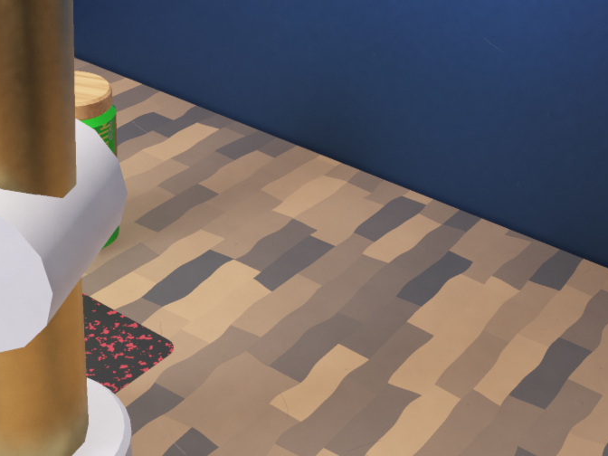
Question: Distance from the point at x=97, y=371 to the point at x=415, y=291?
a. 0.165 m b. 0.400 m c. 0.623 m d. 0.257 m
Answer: d

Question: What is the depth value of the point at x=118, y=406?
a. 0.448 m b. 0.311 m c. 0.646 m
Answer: c

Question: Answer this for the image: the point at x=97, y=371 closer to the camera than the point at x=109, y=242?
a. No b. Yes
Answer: b

